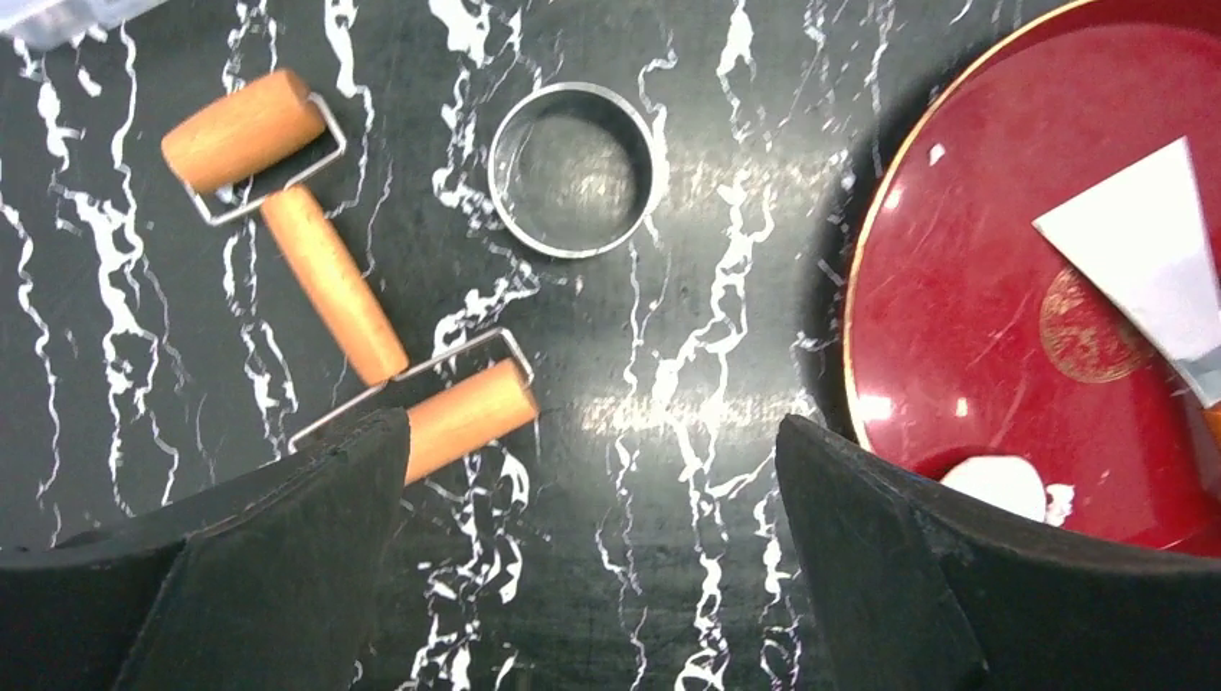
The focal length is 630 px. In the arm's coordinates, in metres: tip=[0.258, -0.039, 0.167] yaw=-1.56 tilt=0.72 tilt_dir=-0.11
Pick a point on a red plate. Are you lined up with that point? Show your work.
Red plate: at (998, 366)
Where the gripper would land if it went straight down: (561, 335)
Gap right in the image ≈ 0.222 m
Gap up in the image ≈ -0.017 m
Image right, in the arm's axes = (cos(yaw), sin(yaw)) = (cos(-1.56), sin(-1.56)) = (0.011, -1.000)
Image up, in the arm's axes = (-sin(yaw), cos(yaw)) = (1.000, 0.011)
Move = gap right × image right + gap up × image up = 0.222 × (0.011, -1.000) + (-0.017) × (1.000, 0.011) = (-0.015, -0.222) m
New position = tip + move = (0.258, -0.039) + (-0.015, -0.222) = (0.243, -0.261) m
Distance to move = √((-0.015)² + (-0.222)²) = 0.223 m
Lined up (within 0.02 m)? 0.223 ≥ 0.02, so no
